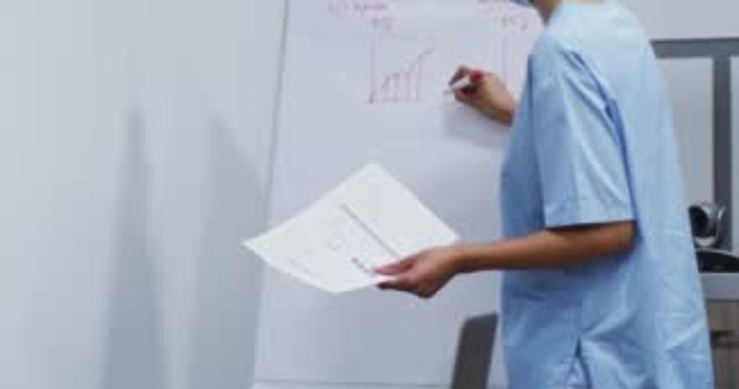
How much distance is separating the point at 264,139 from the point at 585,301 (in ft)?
8.53

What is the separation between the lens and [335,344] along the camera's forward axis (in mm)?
6234

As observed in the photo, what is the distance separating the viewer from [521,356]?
16.3 feet

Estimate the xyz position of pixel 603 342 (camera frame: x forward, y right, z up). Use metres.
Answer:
(4.85, 0.33, -0.21)

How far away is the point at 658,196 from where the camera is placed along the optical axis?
494cm

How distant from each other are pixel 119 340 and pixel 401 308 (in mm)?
738

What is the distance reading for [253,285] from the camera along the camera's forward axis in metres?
7.28

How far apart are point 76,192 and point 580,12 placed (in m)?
1.81

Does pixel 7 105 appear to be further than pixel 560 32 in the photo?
Yes

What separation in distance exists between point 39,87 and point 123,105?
40 cm

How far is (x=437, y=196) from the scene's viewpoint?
20.1 feet

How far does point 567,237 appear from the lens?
4.78m

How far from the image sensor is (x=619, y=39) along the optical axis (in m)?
4.91

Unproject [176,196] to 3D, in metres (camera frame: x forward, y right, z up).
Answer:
(6.95, -0.39, 0.00)

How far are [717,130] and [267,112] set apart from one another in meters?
0.99

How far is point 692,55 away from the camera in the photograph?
7174 mm

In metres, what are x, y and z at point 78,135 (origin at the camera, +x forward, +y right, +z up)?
(6.48, -0.55, 0.11)

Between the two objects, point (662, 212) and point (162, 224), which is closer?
point (662, 212)

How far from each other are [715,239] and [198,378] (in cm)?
111

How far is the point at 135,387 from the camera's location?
22.2 ft
